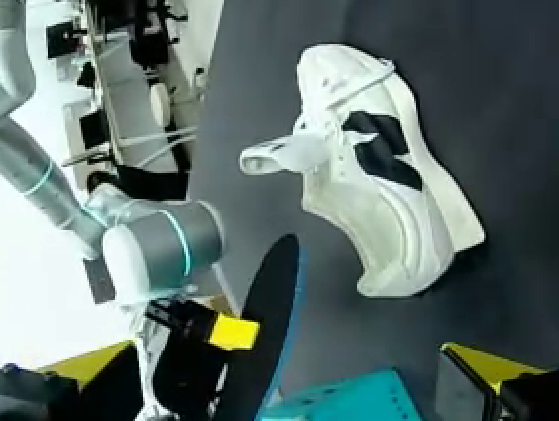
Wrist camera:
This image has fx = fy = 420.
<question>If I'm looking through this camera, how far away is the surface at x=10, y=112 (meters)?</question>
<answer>Somewhere near 0.595 m.</answer>
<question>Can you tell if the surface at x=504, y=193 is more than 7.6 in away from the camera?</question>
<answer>Yes</answer>
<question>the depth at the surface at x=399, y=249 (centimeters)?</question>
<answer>Estimated at 35.0 cm.</answer>
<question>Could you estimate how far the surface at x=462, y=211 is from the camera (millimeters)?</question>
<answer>It's 360 mm away.</answer>
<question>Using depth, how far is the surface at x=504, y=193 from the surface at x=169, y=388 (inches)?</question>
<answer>The distance is about 14.2 in.</answer>
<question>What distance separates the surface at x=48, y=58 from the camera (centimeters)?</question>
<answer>I'd say 399.7 cm.</answer>
